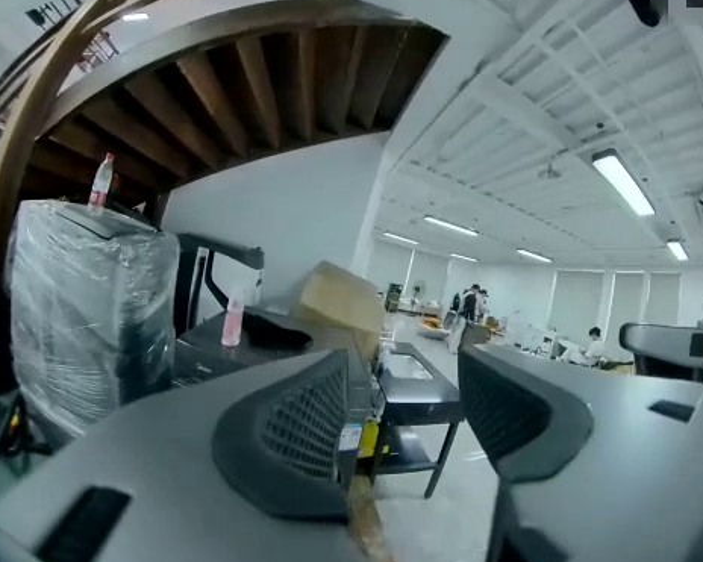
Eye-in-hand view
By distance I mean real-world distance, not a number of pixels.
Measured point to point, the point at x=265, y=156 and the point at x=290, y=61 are 1.0 m apart.
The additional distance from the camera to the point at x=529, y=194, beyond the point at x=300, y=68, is 1.3 m.
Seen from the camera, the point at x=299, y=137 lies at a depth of 1.7 m.
